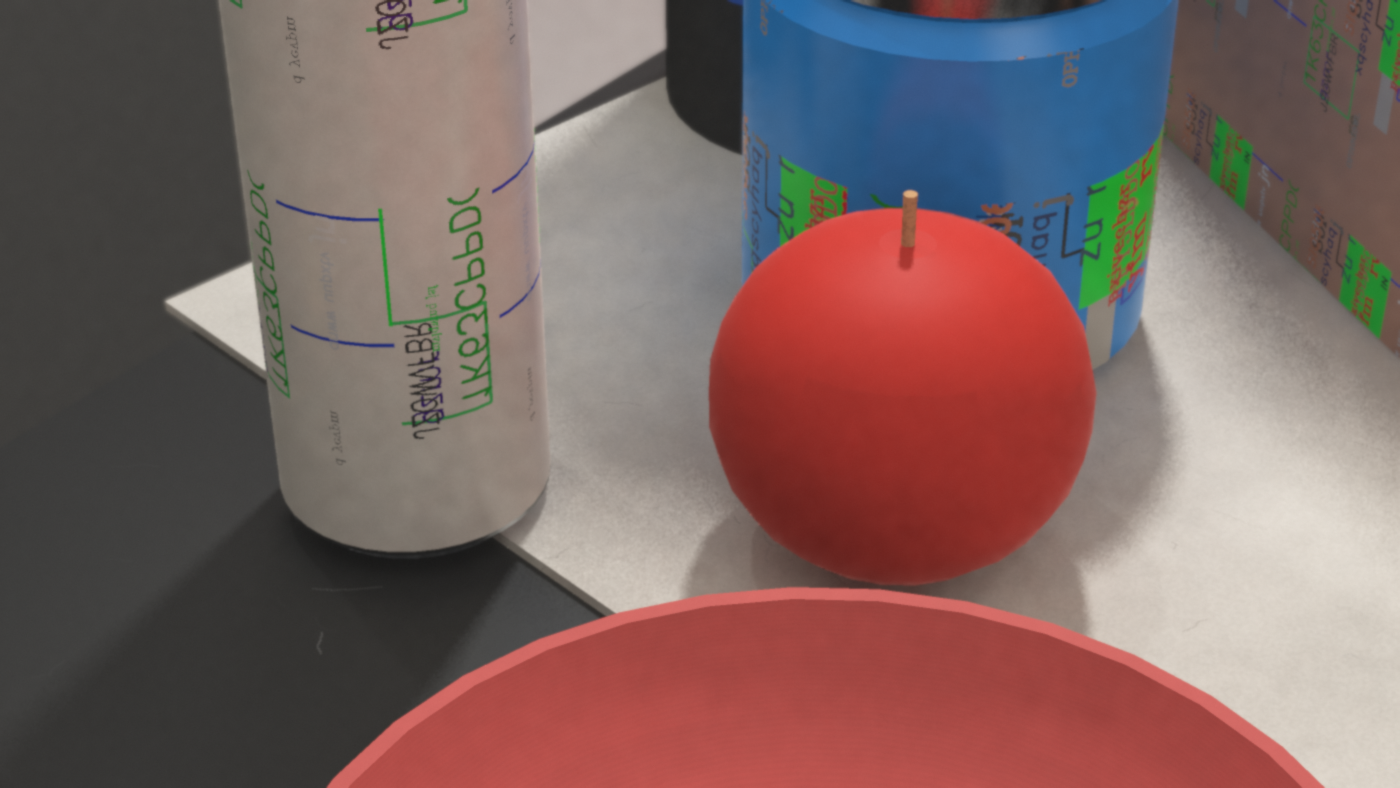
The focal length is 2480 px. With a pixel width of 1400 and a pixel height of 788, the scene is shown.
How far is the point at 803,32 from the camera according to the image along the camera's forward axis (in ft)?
1.553

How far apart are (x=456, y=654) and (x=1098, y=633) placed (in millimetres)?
118

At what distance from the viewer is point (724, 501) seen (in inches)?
19.20

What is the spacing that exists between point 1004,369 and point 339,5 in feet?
0.421

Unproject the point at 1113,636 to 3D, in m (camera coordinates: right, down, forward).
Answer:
(0.076, 0.044, 0.454)

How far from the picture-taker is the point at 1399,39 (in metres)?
0.502

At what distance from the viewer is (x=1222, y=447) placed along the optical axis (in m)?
0.501

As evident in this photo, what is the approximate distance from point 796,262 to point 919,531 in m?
0.053

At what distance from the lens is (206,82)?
1.028 metres

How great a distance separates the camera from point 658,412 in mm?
512

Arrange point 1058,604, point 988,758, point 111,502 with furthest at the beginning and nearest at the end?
point 111,502
point 1058,604
point 988,758

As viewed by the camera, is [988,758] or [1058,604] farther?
[1058,604]

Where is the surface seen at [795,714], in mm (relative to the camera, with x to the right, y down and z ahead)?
(16, 53, 407)

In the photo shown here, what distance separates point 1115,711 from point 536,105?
6.540 feet

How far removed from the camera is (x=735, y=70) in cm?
58.8

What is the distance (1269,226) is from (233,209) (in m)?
0.603

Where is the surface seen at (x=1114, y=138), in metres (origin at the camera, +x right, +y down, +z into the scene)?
(0.081, -0.050, 0.482)

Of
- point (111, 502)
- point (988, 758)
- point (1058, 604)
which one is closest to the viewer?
point (988, 758)

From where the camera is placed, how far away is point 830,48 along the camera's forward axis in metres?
0.470

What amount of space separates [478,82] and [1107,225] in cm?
14.1

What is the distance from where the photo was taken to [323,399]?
45.1cm

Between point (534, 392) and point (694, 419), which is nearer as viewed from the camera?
point (534, 392)
